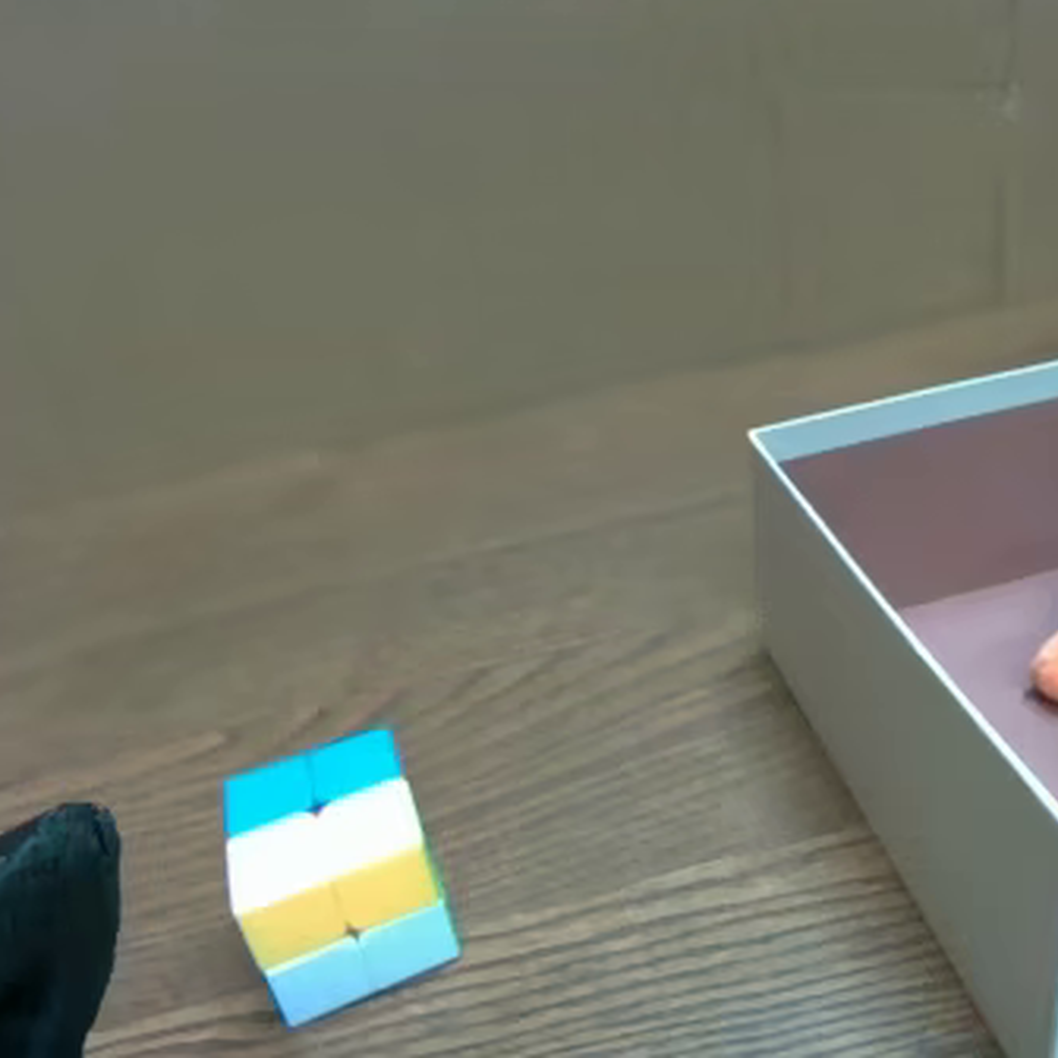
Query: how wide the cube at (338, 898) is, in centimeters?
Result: It measures about 4.8 cm.
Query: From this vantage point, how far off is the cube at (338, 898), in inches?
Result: 10.2 in from the camera.
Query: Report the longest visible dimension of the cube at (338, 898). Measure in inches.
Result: I'd put the cube at (338, 898) at 2.7 in.
